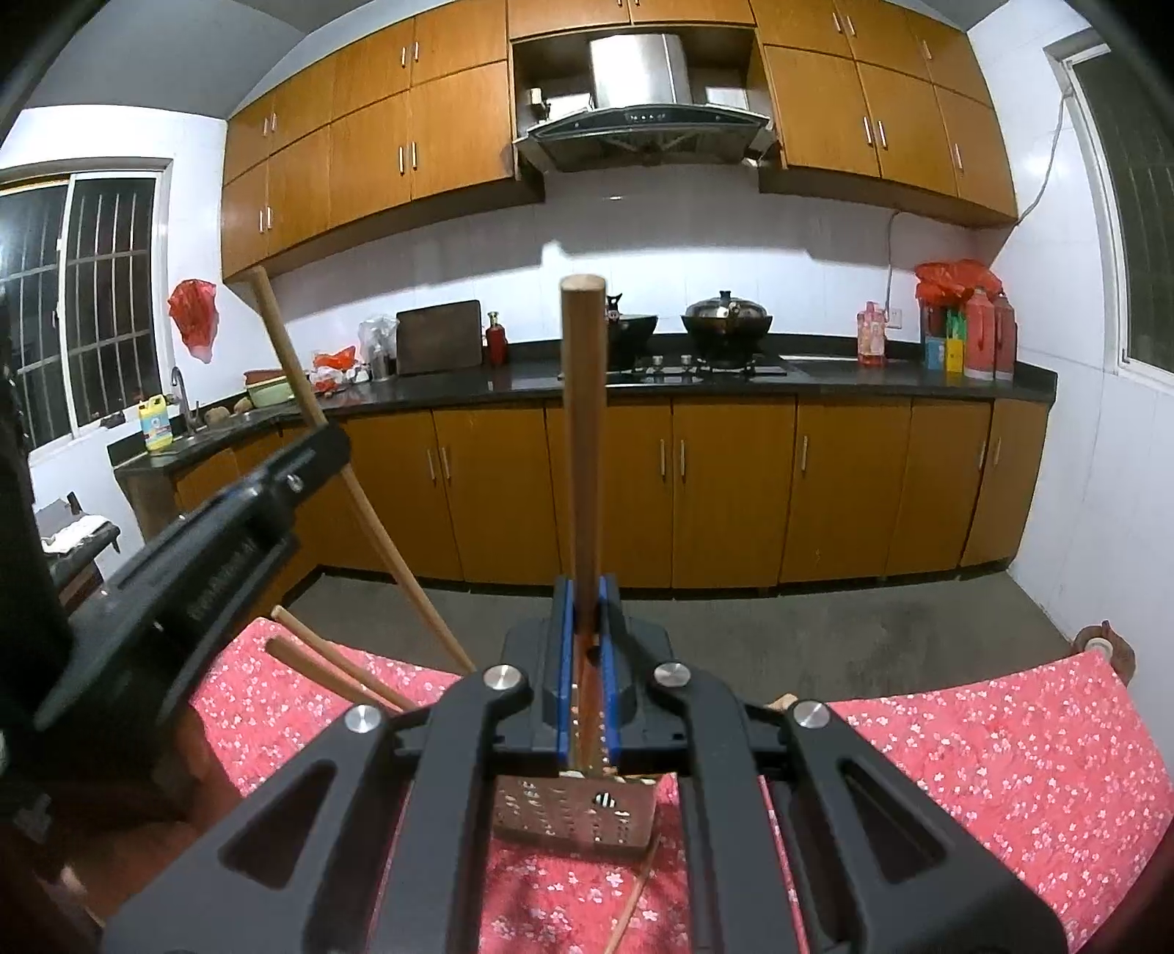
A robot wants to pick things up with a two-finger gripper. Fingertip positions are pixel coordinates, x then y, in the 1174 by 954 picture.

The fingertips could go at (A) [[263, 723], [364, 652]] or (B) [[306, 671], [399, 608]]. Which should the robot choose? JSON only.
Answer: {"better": "A", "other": "finger_hits_object"}

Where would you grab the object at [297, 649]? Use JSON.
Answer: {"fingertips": [[315, 710], [324, 661]]}

